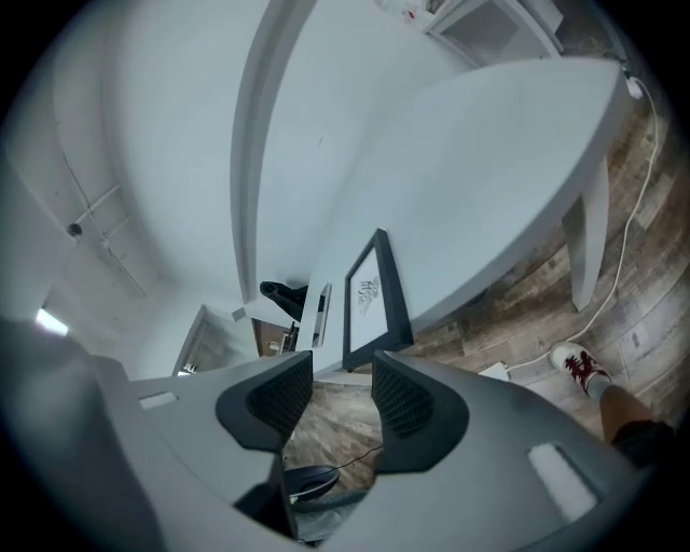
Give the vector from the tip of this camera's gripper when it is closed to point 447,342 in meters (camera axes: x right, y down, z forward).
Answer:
(0.559, 0.306, 0.639)

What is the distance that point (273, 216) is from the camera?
1.264 meters

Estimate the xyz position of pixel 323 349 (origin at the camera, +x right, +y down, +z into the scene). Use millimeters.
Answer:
(-42, 155, 318)

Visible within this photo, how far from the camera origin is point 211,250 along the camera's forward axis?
1392mm

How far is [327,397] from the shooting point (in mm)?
1971

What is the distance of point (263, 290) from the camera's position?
5.039 feet

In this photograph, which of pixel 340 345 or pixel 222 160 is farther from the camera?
pixel 222 160

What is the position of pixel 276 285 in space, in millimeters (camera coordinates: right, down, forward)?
(-719, 109, 1655)

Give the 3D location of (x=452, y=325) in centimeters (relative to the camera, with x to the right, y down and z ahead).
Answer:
(57.6, 26.8, 75.6)

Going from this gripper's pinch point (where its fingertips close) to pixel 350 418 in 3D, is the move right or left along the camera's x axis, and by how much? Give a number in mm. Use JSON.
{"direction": "right", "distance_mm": 74}

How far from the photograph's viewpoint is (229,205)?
1017 millimetres

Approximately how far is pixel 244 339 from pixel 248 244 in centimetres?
366.1

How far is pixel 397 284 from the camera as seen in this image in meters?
0.148

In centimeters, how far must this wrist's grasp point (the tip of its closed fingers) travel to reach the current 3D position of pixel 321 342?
25.8

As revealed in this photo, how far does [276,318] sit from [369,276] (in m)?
2.684

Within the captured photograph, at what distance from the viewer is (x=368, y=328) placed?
6.53 inches

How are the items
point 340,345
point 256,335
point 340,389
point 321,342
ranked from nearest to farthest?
point 340,345 < point 321,342 < point 340,389 < point 256,335

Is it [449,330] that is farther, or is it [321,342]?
[449,330]

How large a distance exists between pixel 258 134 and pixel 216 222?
31.09 inches

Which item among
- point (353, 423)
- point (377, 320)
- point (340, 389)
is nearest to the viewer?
point (377, 320)

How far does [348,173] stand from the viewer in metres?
0.975

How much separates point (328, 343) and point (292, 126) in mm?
1160

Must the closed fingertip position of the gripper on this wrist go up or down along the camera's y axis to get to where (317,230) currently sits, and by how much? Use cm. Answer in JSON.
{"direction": "up", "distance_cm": 43.7}

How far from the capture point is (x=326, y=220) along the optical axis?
1274mm

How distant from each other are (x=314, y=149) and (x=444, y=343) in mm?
1378

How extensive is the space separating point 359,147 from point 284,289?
145.8 centimetres

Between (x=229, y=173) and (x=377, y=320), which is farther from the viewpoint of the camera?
(x=229, y=173)
